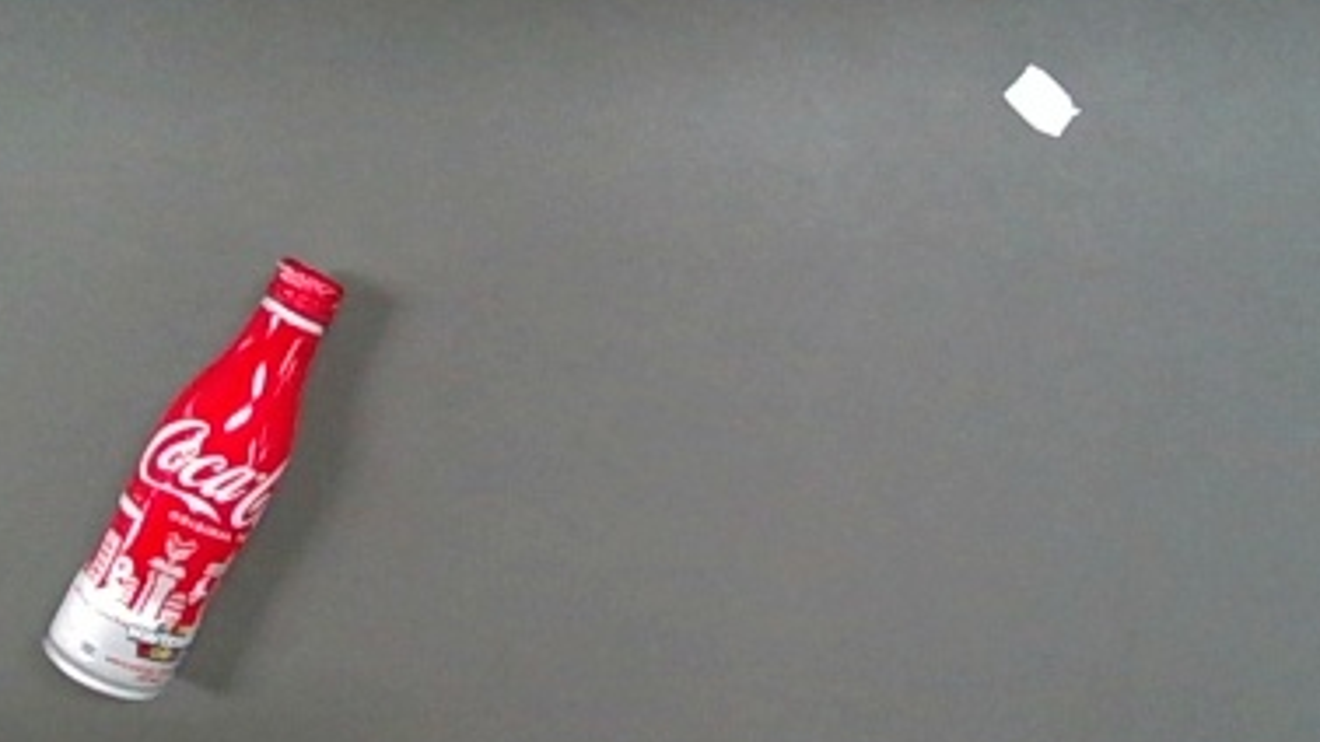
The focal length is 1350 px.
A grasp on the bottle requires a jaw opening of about 2 inches.
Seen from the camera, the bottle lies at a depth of 21 inches.
